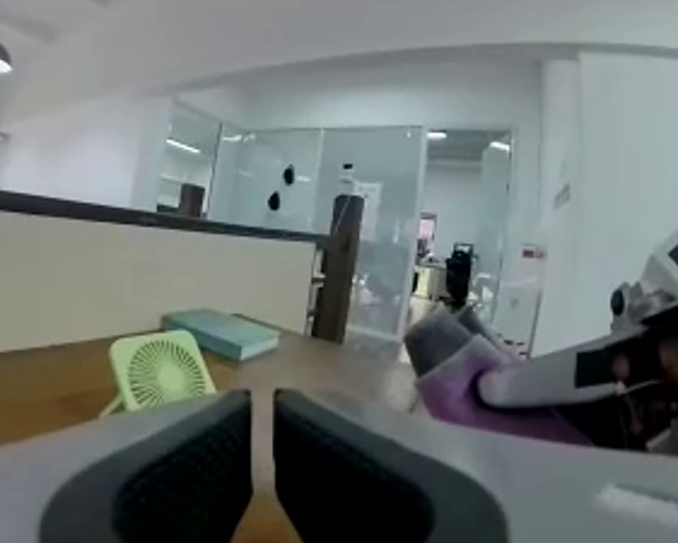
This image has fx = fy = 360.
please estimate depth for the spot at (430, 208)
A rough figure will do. The spot at (430, 208) sits about 4.4 m away.
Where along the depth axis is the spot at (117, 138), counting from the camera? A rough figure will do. I'd estimate 3.3 m.
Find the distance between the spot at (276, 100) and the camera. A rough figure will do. Somewhere near 4.2 m.
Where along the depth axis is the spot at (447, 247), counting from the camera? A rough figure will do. Roughly 4.4 m.
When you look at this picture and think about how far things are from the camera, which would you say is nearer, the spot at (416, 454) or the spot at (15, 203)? Going with the spot at (416, 454).
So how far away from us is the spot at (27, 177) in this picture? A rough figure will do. Roughly 4.0 m.
